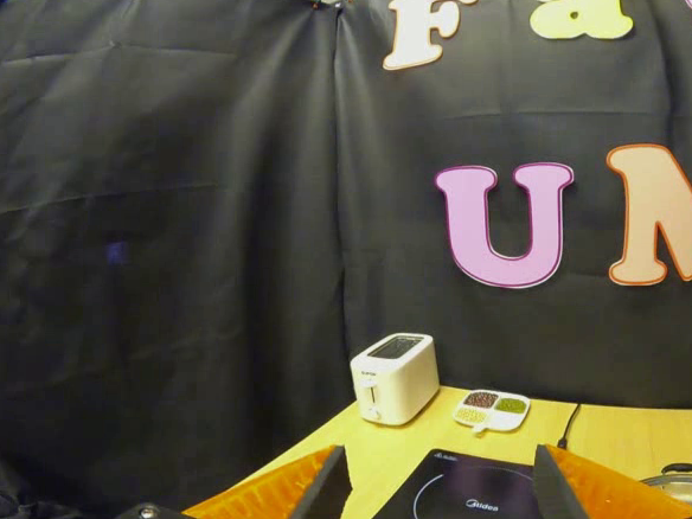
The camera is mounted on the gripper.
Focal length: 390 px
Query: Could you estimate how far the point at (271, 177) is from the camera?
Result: Roughly 867mm
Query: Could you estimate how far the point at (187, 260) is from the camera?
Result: Roughly 743mm
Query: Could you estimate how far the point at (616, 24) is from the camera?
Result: Roughly 471mm
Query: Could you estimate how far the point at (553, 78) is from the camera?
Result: Roughly 585mm
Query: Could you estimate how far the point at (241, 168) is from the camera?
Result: Roughly 819mm
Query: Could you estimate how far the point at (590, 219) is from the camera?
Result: Roughly 598mm
